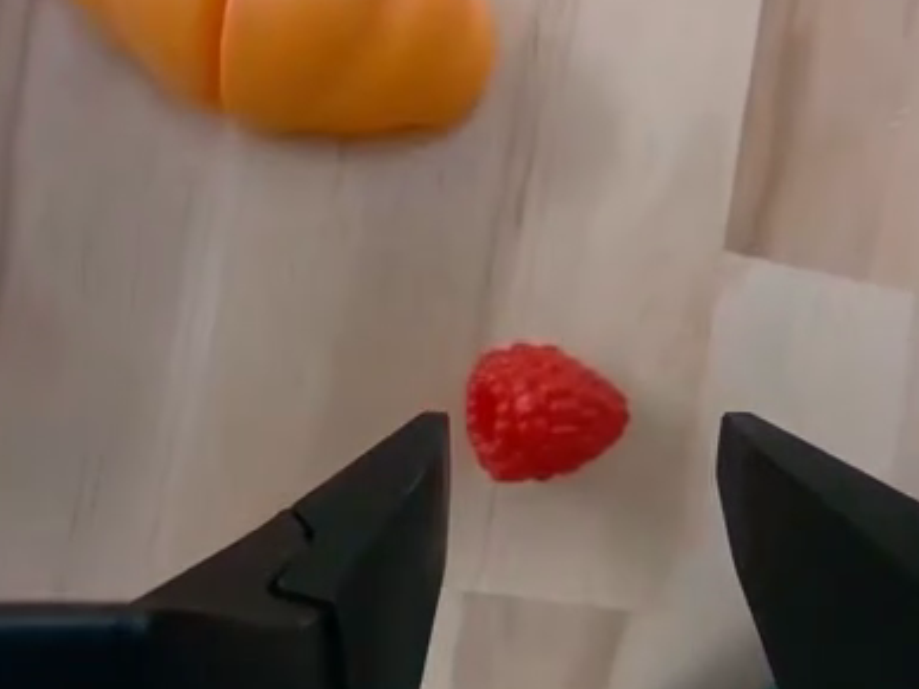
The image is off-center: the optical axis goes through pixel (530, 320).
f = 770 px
camera frame is x right, y down, z forward. where is the red berry, in m?
(0.003, 0.014, 0.120)
